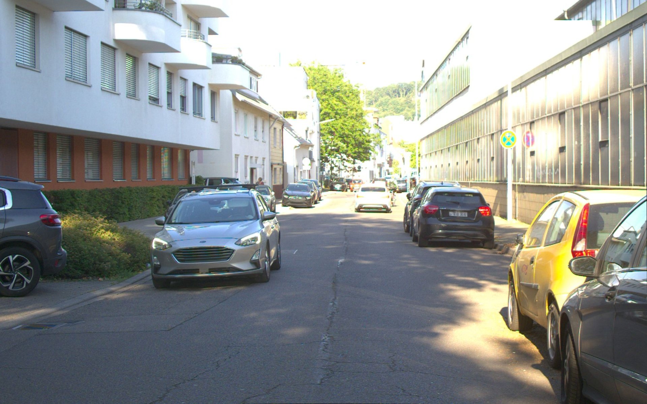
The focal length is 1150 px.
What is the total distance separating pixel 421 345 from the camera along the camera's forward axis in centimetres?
1112

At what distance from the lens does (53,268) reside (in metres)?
16.4

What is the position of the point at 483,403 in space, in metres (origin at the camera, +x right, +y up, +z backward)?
(1.15, -1.45, -8.20)

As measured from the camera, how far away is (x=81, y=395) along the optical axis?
8.76m

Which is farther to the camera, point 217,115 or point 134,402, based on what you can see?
point 217,115

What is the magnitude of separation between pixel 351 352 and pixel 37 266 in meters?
7.14

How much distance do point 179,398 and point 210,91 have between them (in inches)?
1911

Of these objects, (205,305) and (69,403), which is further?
(205,305)

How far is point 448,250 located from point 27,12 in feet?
41.4

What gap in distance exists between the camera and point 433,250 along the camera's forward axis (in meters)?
26.1

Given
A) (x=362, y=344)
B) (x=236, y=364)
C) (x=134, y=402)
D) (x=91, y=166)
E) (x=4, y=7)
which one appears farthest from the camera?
(x=91, y=166)

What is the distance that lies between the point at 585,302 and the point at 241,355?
3.63 meters

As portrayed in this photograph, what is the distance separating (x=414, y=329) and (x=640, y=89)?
12205 mm

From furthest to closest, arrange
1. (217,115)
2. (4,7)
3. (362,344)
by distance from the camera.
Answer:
(217,115), (4,7), (362,344)

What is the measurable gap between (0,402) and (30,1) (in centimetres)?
2277

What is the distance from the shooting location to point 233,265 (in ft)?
57.1

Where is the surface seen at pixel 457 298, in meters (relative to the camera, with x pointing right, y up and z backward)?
(1.84, -1.35, -15.56)

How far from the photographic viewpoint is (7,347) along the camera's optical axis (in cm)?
1176

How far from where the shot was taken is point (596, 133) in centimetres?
2753

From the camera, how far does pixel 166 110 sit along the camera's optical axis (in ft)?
149

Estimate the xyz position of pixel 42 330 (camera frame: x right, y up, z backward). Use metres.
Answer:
(-3.27, -1.54, -13.53)

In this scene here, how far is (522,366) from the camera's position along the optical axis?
9882mm

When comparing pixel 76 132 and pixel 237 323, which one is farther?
pixel 76 132
